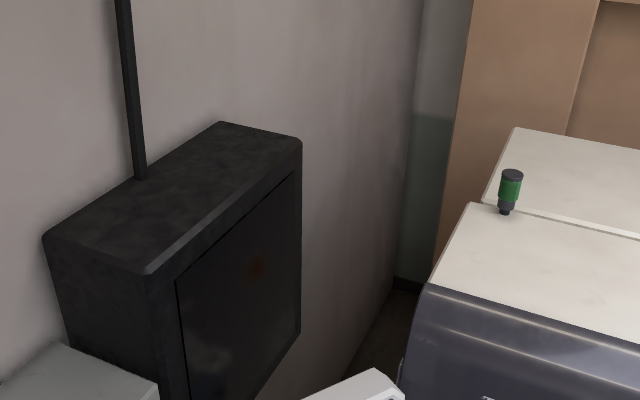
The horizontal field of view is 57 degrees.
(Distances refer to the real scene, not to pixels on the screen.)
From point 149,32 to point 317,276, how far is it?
1.483 metres

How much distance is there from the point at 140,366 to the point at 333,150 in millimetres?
1347

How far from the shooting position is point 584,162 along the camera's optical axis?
188.7 centimetres

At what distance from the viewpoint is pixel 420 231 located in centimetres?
360.5

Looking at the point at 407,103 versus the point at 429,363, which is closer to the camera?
the point at 429,363

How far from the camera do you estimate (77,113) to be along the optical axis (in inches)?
40.87

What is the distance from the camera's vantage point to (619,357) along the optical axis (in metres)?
1.070

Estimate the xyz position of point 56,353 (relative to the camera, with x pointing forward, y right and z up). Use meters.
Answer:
(1.081, -0.488, -0.284)

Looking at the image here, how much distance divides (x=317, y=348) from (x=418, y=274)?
127.0 cm

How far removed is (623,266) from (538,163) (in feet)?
1.972

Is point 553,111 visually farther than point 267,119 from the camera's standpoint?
Yes

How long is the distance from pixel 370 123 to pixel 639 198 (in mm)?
1204

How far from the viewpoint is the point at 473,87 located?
268.9 cm

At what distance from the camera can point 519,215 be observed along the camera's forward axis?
152.6 centimetres

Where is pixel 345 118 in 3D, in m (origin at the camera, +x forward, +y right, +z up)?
(2.304, 0.101, 0.321)

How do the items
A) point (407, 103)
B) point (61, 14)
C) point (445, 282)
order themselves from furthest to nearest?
point (407, 103) → point (445, 282) → point (61, 14)

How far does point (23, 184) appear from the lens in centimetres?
96.8

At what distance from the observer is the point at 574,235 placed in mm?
1449

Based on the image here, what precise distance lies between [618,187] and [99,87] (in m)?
1.475

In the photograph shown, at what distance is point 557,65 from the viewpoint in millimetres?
2491

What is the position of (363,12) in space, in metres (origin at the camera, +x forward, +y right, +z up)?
(2.208, 0.164, 0.709)

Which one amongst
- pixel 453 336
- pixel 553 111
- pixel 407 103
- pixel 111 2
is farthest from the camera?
pixel 407 103

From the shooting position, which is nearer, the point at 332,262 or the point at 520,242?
the point at 520,242
